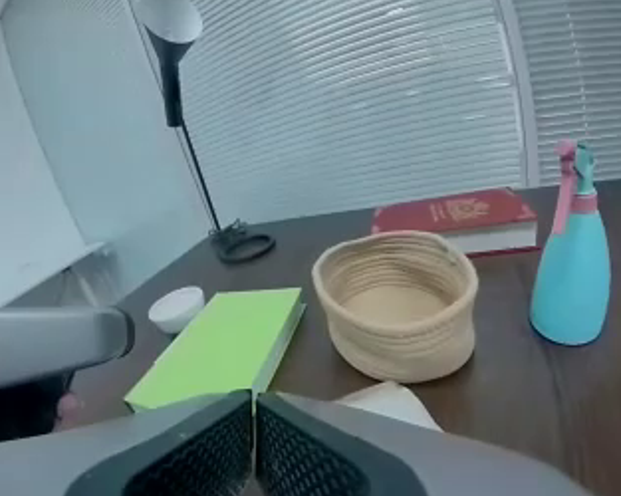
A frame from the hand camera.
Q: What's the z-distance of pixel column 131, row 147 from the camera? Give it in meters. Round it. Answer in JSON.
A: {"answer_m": 1.08}
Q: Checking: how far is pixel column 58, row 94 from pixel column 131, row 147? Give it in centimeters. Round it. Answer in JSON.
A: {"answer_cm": 61}
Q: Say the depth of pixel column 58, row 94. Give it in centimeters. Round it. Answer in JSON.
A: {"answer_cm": 108}
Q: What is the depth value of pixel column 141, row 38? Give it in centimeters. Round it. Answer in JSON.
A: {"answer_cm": 84}
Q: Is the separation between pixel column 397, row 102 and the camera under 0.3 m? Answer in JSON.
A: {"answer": false}
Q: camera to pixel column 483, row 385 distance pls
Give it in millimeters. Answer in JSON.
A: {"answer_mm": 256}
